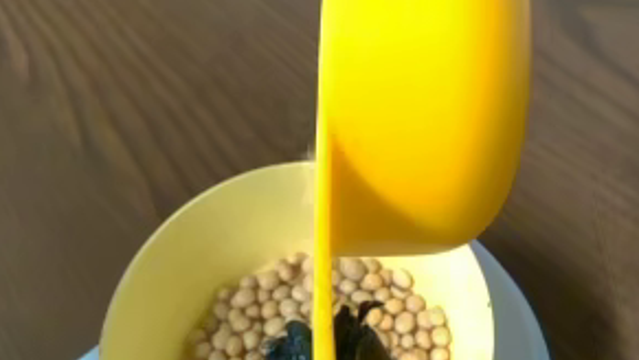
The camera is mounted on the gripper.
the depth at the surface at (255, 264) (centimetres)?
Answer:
It's roughly 26.9 cm from the lens.
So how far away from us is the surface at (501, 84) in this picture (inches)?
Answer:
I'd estimate 3.9 in.
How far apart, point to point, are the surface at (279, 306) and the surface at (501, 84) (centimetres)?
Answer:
Estimated: 17.4 cm.
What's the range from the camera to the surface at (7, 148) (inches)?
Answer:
Its depth is about 15.8 in.
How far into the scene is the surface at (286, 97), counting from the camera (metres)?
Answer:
0.385 m, roughly.
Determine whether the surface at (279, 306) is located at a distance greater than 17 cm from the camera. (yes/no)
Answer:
Yes
